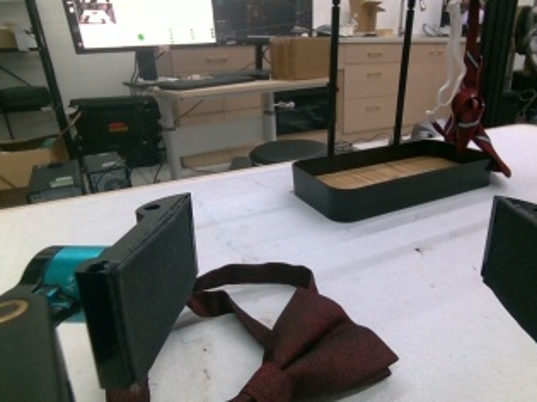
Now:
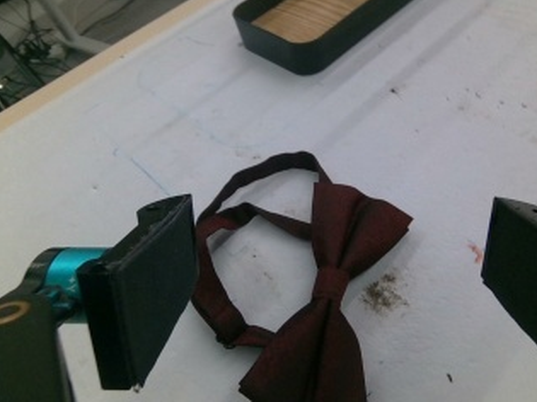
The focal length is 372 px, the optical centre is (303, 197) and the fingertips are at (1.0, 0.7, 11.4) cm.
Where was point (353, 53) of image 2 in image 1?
[389, 217]
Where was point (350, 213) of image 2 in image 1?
[324, 329]
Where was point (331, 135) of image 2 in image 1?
[340, 268]
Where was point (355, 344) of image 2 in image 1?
out of view
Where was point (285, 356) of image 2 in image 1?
out of view
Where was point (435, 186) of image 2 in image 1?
[438, 340]
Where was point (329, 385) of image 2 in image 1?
out of view
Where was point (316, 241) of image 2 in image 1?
[271, 338]
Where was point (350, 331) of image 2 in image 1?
out of view
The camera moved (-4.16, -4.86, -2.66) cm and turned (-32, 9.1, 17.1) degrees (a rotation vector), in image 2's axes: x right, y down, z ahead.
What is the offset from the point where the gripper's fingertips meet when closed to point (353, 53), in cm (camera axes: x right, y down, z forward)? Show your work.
Same point in image 1: (389, 217)
Lens distortion: small
Corrected for the turn = (389, 217) rotated by (32, -9.1, -17.1) degrees = (304, -25)
Disparity in y = -25 - 53 = -78 px
Pixels from centre = -25 - 197 = -222 px
Depth = (focal length · move down - pixels from centre · move ahead) / disparity = (372 · (-4.86) - (-222) · (-2.66)) / (-78) = (-1807.92 - 590.52) / (-78) = -2398.44 / (-78) = 30.7 cm
Right of the camera = (x - centre x) · depth / focal length = (353 - 303) · 30.7 / 372 = 4.1 cm
Down from the camera = (y - centre y) · depth / focal length = (53 - 197) · 30.7 / 372 = -11.9 cm
Offset = (right, down, depth) - fingertips = (4.1, -11.9, 30.7) - (1.0, 0.7, 11.4) = (3.1, -12.6, 19.3) cm
Between the fingers? no
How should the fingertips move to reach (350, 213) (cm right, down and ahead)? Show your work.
Same point in image 1: (324, 329)
Lens distortion: small
Corrected for the turn = (324, 329) rotated by (32, -9.1, -17.1) degrees = (270, 115)
Disparity in y = 115 - 213 = -98 px
Pixels from centre = 115 - 197 = -82 px
Depth = (focal length · move down - pixels from centre · move ahead) / disparity = (372 · (-4.86) - (-82) · (-2.66)) / (-98) = (-1807.92 - 218.12) / (-98) = -2026.04 / (-98) = 20.7 cm
Right of the camera = (x - centre x) · depth / focal length = (350 - 303) · 20.7 / 372 = 2.6 cm
Down from the camera = (y - centre y) · depth / focal length = (213 - 197) · 20.7 / 372 = 0.9 cm
Offset = (right, down, depth) - fingertips = (2.6, 0.9, 20.7) - (1.0, 0.7, 11.4) = (1.6, 0.2, 9.3) cm
Between the fingers? no
